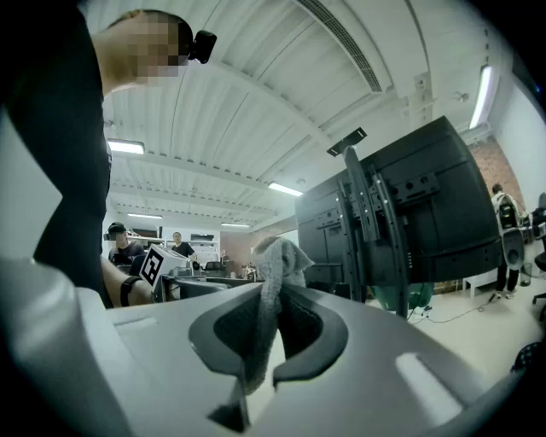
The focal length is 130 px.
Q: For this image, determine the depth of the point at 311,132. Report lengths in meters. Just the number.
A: 1.569
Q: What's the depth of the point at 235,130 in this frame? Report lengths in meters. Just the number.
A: 1.606
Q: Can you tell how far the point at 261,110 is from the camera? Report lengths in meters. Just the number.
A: 1.354
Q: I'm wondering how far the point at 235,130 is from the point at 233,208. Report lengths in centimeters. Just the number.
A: 281.6
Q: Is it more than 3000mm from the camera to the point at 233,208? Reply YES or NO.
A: YES
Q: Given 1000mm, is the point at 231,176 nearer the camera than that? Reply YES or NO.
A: NO
